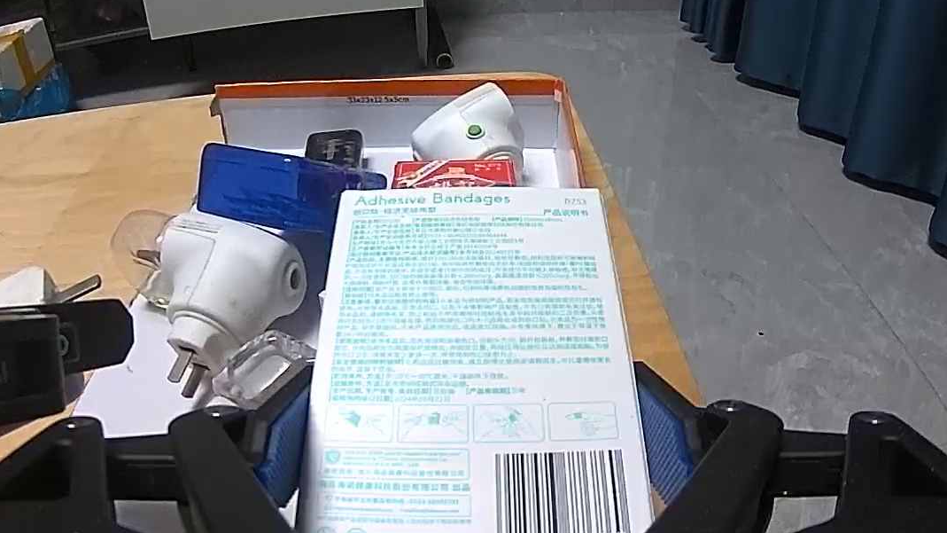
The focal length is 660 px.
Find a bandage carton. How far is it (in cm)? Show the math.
Pixel: (467, 361)
Endpoints: (313, 375), (634, 376)
Size in pixels = √((634 − 313)² + (376 − 375)²) = 321 px
Actual size ≈ 6.4 cm
Distance = focal length × actual size ÷ size in pixels = 660 × 6.4 ÷ 321 = 13.2 cm
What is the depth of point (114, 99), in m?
1.477
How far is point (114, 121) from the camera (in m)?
0.506
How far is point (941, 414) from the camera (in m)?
0.674
